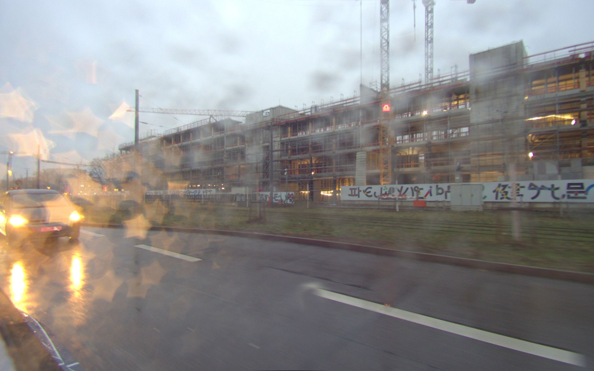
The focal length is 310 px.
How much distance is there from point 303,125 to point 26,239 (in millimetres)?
56588

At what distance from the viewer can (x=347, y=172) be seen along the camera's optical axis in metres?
62.3

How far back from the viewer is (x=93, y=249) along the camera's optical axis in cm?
812

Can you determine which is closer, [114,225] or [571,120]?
[114,225]

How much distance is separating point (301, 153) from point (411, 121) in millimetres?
21503

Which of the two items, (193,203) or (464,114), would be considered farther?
(193,203)

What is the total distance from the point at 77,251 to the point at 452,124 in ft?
143

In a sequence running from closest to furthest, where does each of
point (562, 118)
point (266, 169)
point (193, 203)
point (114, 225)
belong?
1. point (114, 225)
2. point (562, 118)
3. point (193, 203)
4. point (266, 169)

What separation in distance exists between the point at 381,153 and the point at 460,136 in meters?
12.2

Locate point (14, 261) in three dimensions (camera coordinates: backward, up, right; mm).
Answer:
(-8780, -2124, -7900)

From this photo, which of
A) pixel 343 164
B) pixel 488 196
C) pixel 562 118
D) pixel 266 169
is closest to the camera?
pixel 488 196

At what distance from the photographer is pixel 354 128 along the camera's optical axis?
5194 cm

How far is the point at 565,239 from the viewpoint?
9.84 metres

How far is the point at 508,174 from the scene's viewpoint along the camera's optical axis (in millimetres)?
32238

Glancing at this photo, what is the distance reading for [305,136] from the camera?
194 ft

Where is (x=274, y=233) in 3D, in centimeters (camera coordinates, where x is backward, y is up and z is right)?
(-1028, -159, -59)

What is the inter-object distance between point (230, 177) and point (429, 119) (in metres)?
48.9

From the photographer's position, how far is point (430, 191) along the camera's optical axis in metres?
36.8

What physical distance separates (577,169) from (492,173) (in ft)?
33.9

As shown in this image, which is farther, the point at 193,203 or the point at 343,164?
the point at 343,164

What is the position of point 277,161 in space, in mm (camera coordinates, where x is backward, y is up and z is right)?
(-61607, 4450, -3043)

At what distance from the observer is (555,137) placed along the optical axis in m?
37.0

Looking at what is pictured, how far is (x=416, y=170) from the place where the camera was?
4490 cm
